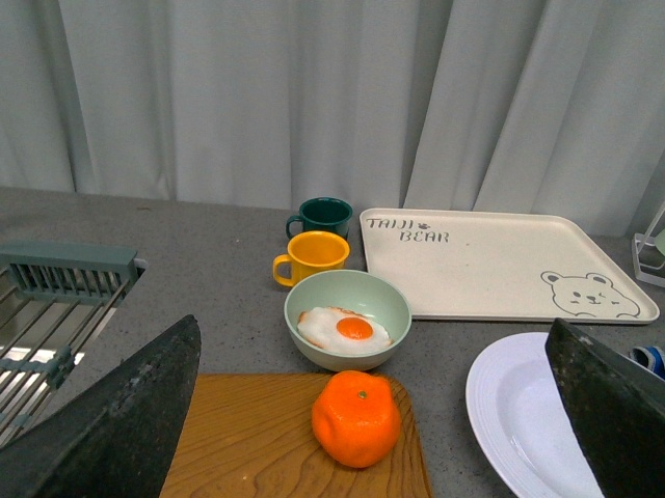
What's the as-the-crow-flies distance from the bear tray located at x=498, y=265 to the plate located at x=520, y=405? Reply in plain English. Straight-line distance, the bear tray located at x=498, y=265 to the plate located at x=520, y=405: 26.0 centimeters.
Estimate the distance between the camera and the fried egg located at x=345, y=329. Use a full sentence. From the viewpoint of this photo, the fried egg located at x=345, y=329 is 45.4 centimeters away.
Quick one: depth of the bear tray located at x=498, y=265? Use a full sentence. The bear tray located at x=498, y=265 appears at a camera distance of 61.9 centimeters.
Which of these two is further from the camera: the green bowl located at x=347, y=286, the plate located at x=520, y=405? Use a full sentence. Of the two, the green bowl located at x=347, y=286 and the plate located at x=520, y=405, the farther is the green bowl.
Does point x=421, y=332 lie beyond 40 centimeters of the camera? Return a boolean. true
